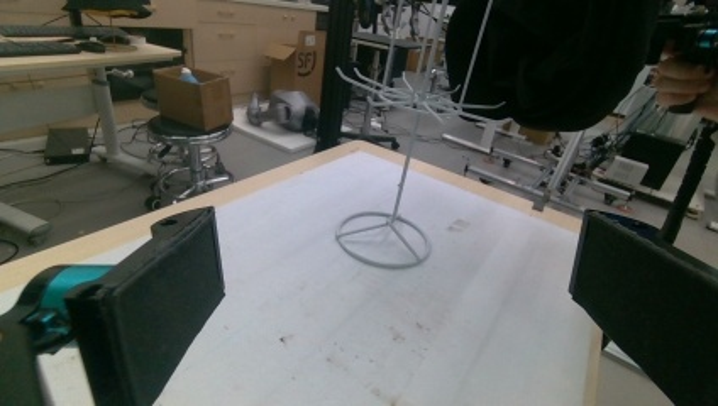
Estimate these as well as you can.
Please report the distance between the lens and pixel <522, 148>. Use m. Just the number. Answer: 3.38
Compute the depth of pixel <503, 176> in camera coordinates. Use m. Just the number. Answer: 2.77
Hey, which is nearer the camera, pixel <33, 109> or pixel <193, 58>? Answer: pixel <33, 109>
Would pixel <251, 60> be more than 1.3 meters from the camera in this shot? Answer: Yes
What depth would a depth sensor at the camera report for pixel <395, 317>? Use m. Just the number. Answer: 0.40
